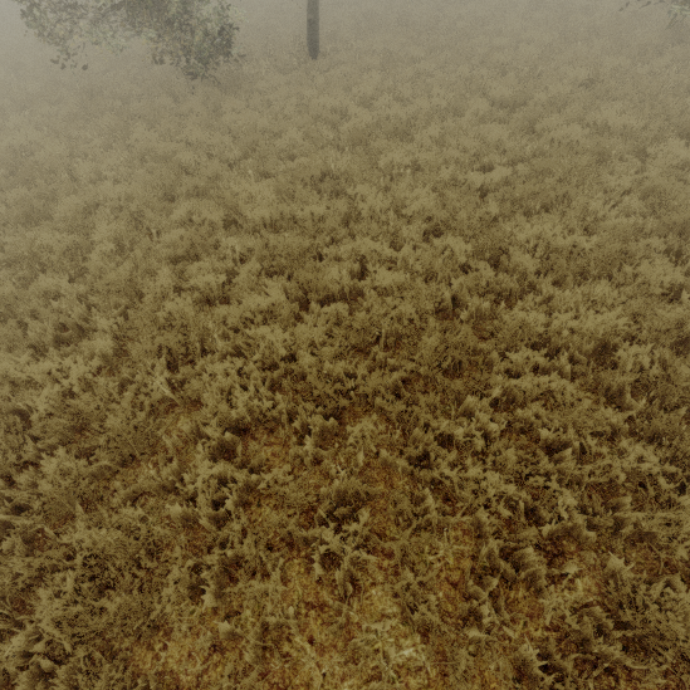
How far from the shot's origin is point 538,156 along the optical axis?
8851 mm

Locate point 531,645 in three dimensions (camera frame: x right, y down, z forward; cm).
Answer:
(152, 246, 318)

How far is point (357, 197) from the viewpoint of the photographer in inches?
299

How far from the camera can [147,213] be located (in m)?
7.87

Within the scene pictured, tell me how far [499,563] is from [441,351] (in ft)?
7.88

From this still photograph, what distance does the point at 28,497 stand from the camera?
4100 millimetres

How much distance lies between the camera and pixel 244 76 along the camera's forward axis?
14435 mm

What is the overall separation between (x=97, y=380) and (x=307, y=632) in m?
3.82

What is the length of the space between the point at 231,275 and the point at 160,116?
6983 millimetres

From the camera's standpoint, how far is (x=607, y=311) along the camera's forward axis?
17.1 ft

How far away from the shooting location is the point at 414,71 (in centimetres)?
1283

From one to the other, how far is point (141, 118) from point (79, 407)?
10.6 m

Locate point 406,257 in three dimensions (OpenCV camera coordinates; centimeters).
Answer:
(95, -133, 629)

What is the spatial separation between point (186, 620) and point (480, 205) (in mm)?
7629

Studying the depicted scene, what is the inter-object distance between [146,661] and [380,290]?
5.01 meters

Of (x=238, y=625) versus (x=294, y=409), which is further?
(x=294, y=409)

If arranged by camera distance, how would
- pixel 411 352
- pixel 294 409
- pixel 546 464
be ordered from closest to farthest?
pixel 546 464 < pixel 294 409 < pixel 411 352

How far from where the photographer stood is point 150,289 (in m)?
6.18

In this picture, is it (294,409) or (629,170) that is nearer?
(294,409)

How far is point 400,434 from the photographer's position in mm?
4616

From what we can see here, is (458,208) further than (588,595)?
Yes

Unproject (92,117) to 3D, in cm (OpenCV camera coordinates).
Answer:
(-722, -645, 1174)

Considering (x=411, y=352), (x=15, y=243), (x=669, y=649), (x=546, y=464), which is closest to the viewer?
(x=669, y=649)
